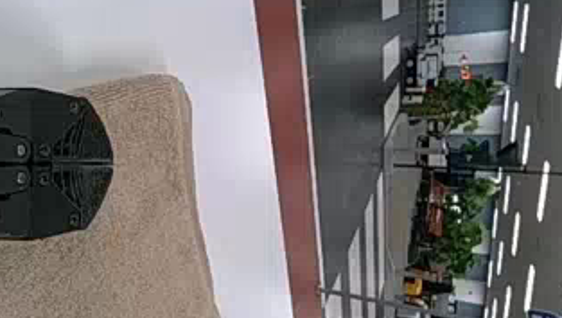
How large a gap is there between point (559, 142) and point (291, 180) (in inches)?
235.05

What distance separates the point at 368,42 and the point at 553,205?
4410 millimetres

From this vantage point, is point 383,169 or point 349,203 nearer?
point 349,203

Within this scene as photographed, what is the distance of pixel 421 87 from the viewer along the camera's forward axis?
8805mm

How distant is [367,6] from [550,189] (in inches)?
186.74

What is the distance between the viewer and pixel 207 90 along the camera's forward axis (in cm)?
32.6

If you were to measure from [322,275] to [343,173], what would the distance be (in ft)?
3.74

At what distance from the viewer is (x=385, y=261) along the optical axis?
23.368ft

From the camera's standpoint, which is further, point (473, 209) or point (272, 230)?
point (473, 209)

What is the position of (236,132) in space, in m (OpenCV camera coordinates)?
(-0.044, -0.026, 0.372)

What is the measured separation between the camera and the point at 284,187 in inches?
114.12

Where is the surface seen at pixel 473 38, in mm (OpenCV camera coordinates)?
(5791, -3658, 12421)

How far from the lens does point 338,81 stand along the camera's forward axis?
4015 mm

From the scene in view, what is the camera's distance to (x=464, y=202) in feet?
39.06

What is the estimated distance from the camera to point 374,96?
570.5cm

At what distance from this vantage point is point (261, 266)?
43.8cm

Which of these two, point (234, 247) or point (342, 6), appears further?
point (342, 6)
